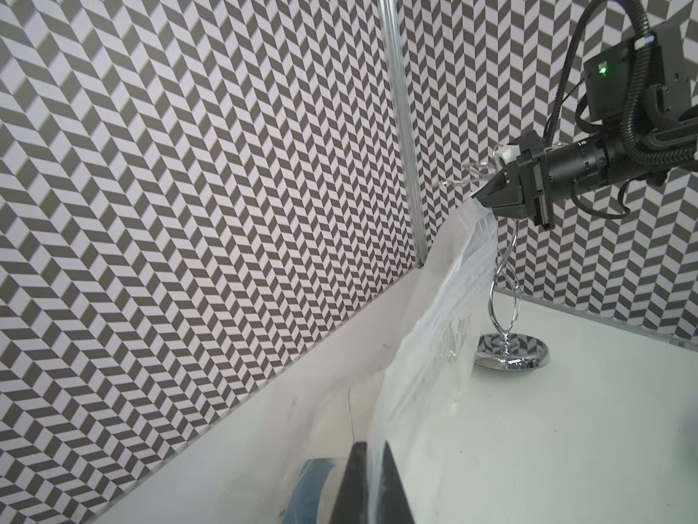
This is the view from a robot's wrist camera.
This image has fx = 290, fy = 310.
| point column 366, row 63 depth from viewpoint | 0.715 m. |
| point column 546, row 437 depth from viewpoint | 0.441 m. |
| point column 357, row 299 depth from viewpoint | 0.872 m. |
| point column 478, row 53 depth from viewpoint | 0.621 m. |
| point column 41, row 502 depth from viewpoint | 0.485 m. |
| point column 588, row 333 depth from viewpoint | 0.575 m. |
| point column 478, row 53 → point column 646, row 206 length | 0.414 m. |
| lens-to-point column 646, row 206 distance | 0.519 m. |
